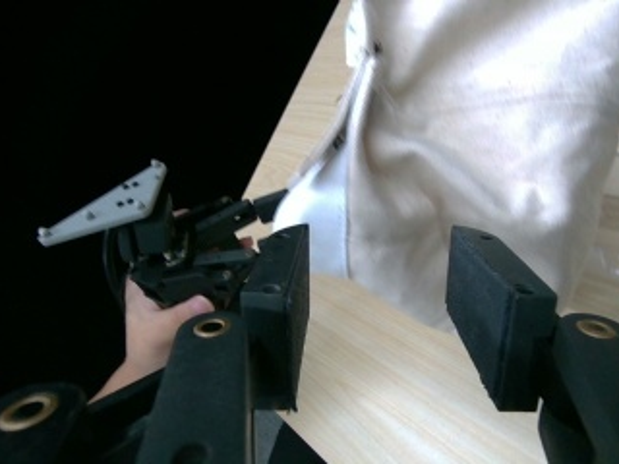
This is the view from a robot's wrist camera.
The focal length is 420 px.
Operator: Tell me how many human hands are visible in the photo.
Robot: There is one human hand visible.
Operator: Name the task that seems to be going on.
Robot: Handling a white cloth item with grippers
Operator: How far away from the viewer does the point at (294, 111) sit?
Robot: 0.624 m.
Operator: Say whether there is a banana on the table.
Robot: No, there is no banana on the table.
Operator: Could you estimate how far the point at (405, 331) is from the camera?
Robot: 0.382 m.
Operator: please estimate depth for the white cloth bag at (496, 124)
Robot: 0.160 m.
